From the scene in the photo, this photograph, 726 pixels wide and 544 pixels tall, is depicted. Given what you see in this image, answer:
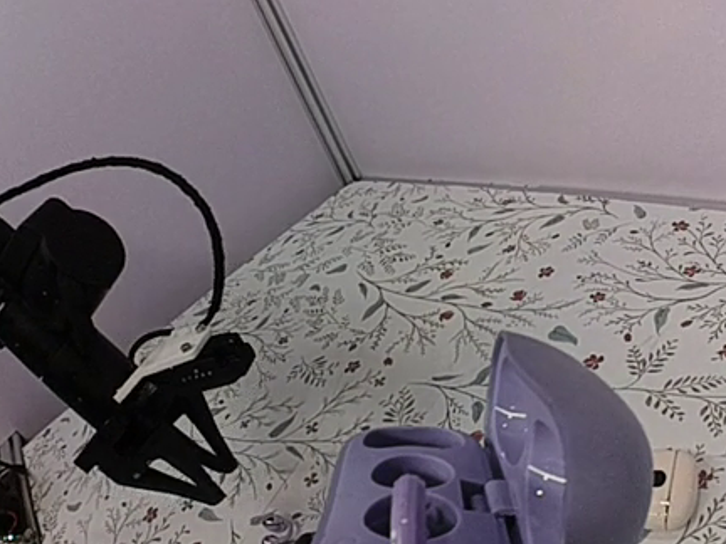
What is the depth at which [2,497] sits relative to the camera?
56.3 cm

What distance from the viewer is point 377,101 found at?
863mm

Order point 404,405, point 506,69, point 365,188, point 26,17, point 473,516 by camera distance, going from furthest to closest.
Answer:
point 365,188, point 26,17, point 506,69, point 404,405, point 473,516

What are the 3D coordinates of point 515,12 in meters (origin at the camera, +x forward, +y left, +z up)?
(0.576, -0.166, 0.289)

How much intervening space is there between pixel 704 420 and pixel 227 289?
67.9cm

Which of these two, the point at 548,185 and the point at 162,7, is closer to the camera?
the point at 548,185

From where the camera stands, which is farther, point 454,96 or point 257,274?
point 257,274

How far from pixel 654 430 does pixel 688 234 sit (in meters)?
0.235

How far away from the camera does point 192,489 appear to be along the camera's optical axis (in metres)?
0.385

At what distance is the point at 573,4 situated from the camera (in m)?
0.515

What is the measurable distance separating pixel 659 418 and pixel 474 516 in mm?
343

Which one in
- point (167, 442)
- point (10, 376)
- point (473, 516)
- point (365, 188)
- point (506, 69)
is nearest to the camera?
point (473, 516)

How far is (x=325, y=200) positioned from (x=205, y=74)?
31.8cm

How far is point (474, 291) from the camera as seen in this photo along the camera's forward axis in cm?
57.7

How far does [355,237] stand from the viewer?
807 millimetres

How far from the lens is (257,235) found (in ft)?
3.208

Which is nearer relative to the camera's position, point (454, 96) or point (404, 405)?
point (404, 405)

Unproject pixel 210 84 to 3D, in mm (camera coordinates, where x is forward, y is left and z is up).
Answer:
(882, 251, 304)

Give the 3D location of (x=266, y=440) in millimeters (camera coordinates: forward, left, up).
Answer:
(523, 92, -159)

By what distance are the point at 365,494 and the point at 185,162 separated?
2.870 ft

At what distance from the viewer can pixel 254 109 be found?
93.6 centimetres

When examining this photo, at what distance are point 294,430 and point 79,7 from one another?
689mm

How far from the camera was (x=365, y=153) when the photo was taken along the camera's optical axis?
0.975 meters
